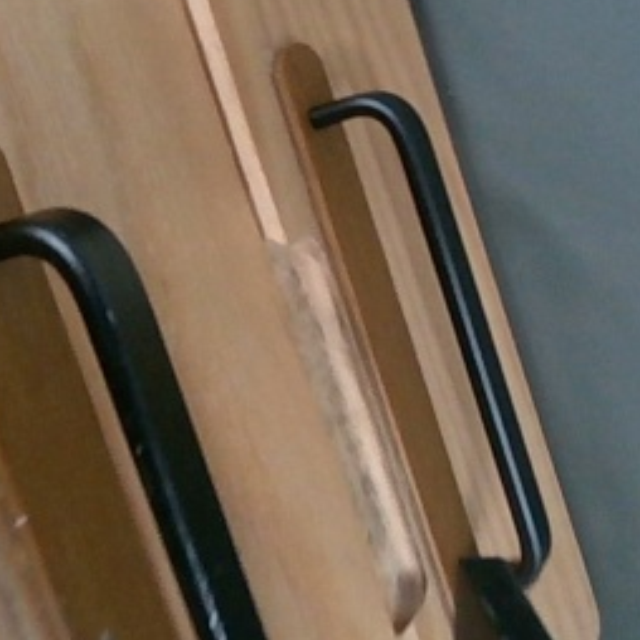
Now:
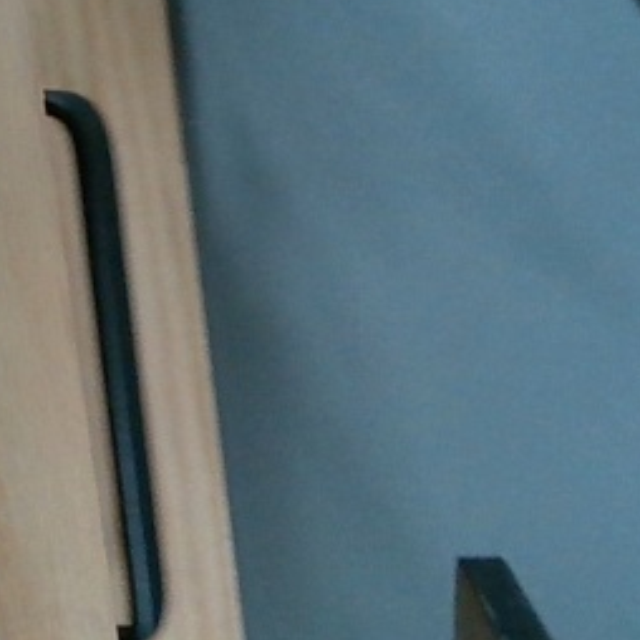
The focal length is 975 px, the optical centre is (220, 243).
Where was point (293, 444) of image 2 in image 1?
[604, 375]
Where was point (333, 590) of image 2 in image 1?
out of view
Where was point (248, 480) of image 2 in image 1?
[563, 416]
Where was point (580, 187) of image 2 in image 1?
out of view
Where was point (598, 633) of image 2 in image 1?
out of view
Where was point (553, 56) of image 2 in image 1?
out of view
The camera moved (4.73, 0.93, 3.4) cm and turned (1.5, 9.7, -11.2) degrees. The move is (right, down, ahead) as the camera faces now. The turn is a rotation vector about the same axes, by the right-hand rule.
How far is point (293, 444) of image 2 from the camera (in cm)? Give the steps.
Same point in image 1: (604, 375)
Lens distortion: small
Corrected for the turn = (604, 375) rotated by (-1.5, -9.7, 11.2) degrees = (393, 448)
Disparity in x = 393 - 293 = 100 px
Pixels from centre = 393 - 220 = 173 px
Depth = (focal length · move right - pixels from centre · move ahead) / disparity = (975 · 4.73 - 173 · 3.4) / 100 = (4611.75 - 588.2) / 100 = 4023.55 / 100 = 40.2 cm
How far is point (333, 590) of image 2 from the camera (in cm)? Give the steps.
Same point in image 1: out of view, so can't triangulate
Estimated depth ≈ 40.0 cm
